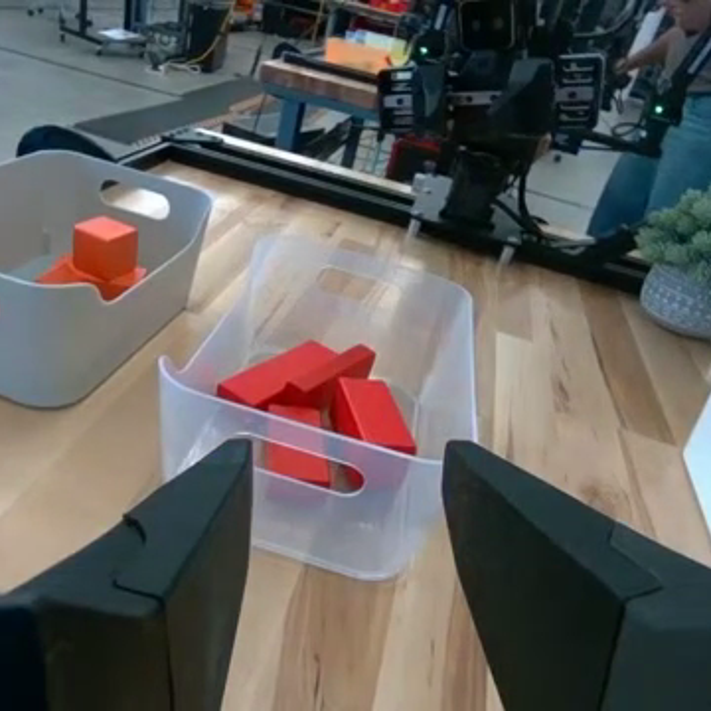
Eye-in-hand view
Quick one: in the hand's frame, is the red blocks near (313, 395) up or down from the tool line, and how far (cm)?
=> Down by 9.4 cm
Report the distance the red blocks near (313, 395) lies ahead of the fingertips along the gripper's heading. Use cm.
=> Around 25.6 cm
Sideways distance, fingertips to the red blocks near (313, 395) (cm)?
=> Left by 0.4 cm
